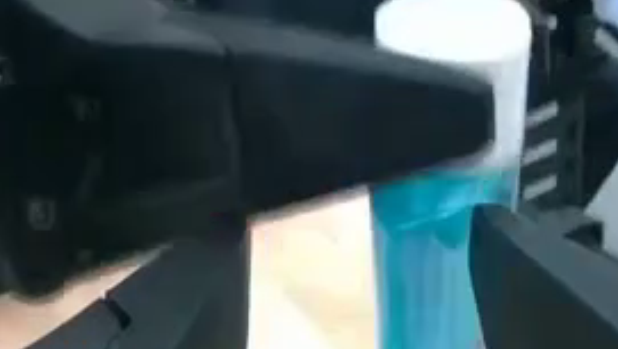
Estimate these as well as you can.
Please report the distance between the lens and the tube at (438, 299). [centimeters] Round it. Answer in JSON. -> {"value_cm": 12}
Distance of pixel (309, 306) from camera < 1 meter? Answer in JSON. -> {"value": true}
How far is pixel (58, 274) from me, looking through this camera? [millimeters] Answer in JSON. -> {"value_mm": 124}
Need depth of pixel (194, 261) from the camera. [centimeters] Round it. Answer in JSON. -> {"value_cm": 9}
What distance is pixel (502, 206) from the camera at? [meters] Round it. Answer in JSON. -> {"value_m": 0.11}
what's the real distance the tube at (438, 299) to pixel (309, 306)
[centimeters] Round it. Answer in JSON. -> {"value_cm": 40}
